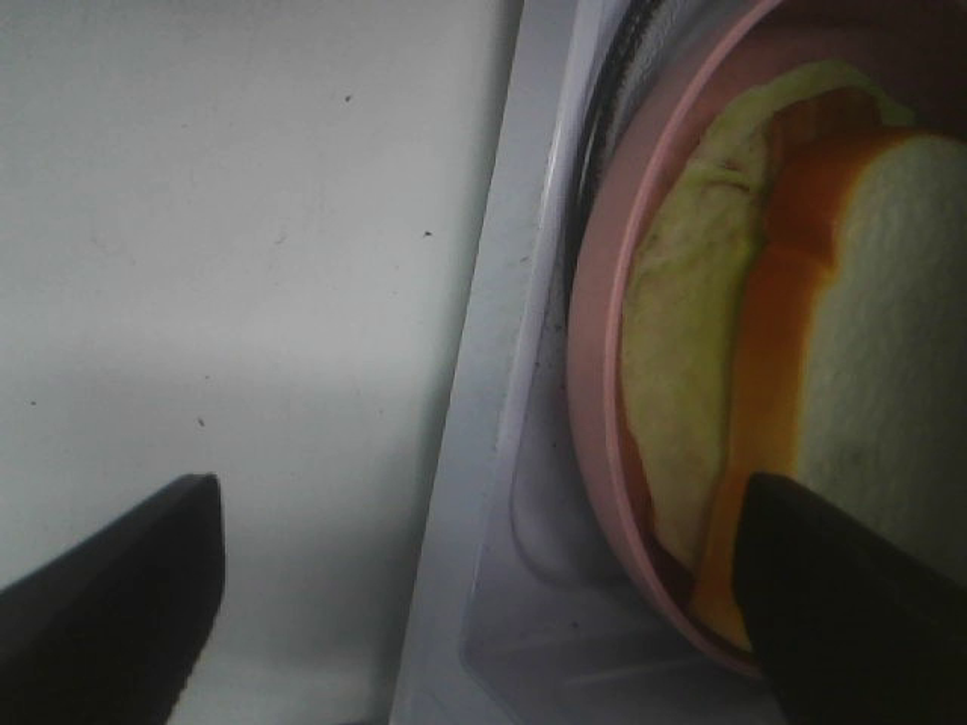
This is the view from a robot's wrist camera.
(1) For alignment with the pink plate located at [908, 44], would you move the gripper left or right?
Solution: right
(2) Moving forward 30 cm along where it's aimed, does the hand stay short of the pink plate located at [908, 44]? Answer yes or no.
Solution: no
